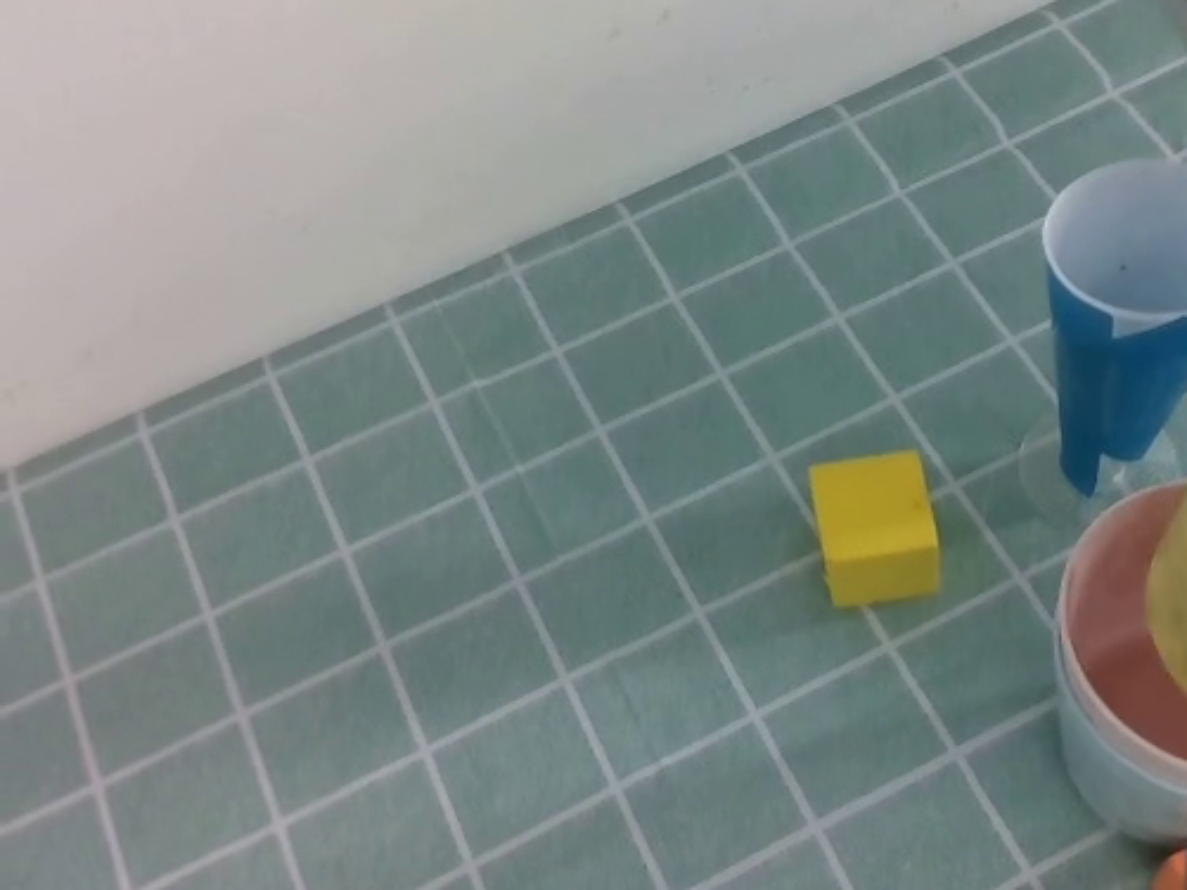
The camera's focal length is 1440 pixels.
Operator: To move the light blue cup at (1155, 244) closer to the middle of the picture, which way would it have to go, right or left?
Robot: left
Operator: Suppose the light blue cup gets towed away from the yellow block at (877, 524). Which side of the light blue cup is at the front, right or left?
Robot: right
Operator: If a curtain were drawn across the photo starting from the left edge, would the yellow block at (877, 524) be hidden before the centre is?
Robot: no
